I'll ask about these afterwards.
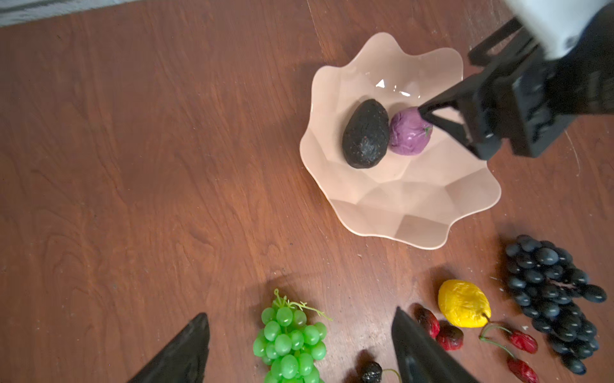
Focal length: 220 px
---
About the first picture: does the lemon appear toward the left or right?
right
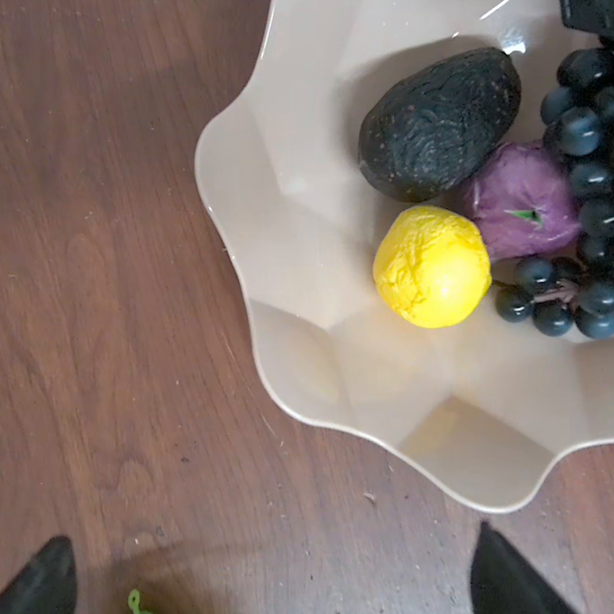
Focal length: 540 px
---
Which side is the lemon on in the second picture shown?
right
